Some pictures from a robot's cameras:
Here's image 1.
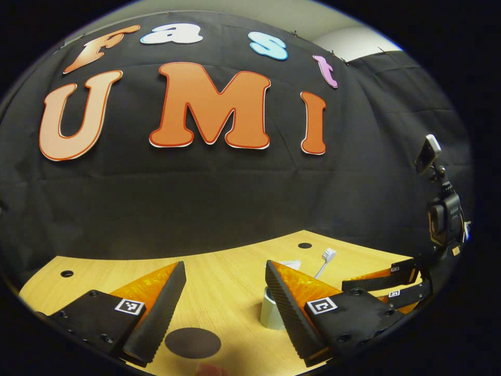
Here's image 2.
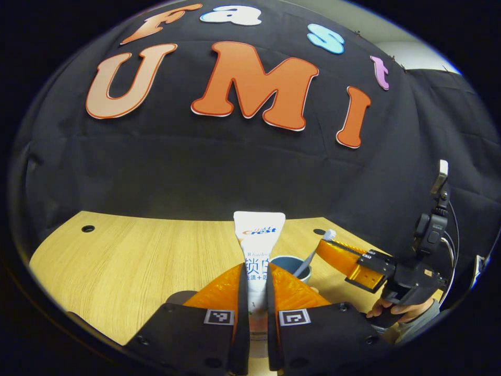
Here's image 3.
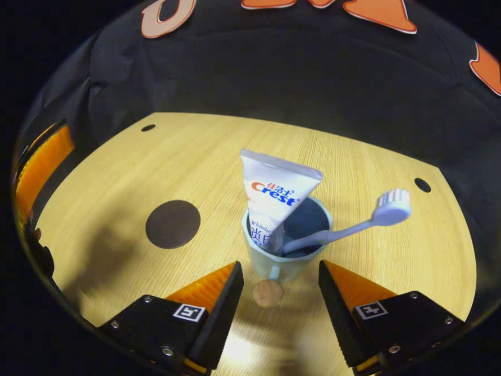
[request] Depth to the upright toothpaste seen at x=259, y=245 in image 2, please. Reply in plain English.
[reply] Close to 5.0 inches.
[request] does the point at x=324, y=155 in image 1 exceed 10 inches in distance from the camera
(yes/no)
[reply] yes
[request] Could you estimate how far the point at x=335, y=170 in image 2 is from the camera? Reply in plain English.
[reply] About 25.2 inches from the camera.
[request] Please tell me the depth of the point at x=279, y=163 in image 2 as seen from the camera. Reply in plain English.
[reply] Close to 22.1 inches.
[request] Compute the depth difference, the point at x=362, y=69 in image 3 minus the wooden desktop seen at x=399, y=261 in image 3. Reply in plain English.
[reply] Roughly 2.7 inches farther from the camera.
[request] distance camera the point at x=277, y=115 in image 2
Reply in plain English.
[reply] It's about 18.6 inches away.
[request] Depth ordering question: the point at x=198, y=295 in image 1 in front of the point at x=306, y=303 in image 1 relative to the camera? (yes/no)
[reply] no
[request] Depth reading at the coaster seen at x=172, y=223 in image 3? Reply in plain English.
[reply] I'd say 10.6 inches.
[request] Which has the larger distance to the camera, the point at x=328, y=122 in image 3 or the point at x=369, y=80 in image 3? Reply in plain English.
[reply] I'd go with the point at x=328, y=122 in image 3.
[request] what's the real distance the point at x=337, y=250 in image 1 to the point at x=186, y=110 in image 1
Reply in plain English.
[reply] approx 30.1 inches
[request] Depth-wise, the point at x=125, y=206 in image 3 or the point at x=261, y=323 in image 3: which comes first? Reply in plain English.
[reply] Looks like the point at x=261, y=323 in image 3.
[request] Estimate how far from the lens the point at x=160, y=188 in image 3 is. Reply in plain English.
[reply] 13.0 inches, roughly.
